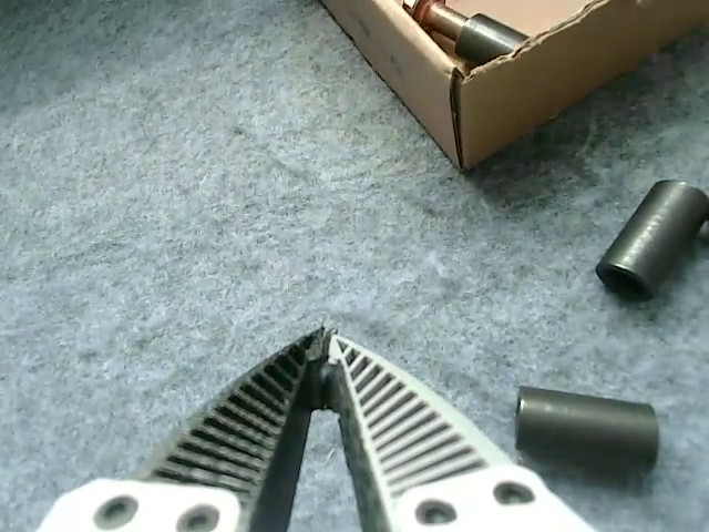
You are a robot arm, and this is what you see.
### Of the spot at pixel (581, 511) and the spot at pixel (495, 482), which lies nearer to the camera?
spot at pixel (495, 482)

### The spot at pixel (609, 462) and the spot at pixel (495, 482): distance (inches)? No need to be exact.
3

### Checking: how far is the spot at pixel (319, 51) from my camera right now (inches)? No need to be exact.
9

